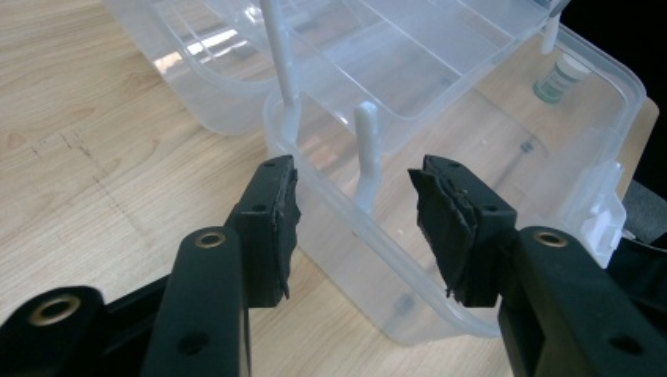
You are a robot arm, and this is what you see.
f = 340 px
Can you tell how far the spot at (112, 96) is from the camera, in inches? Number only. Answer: 11.7
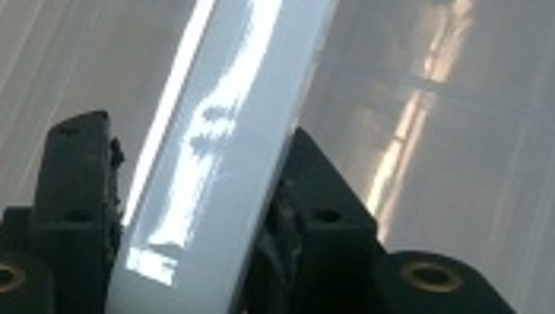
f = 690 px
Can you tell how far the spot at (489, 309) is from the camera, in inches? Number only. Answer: 3.0
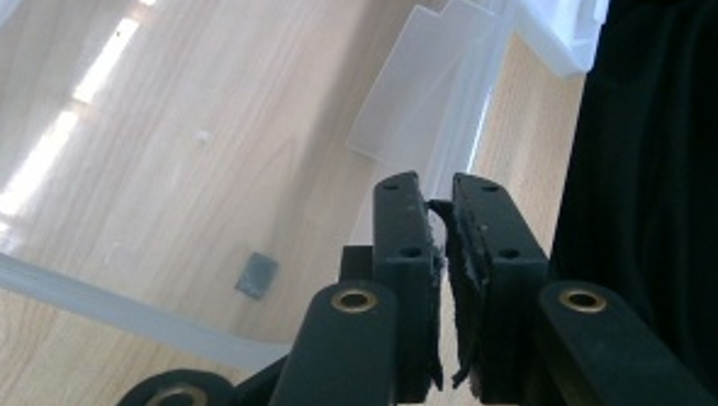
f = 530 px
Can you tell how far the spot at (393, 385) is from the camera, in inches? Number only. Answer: 2.5
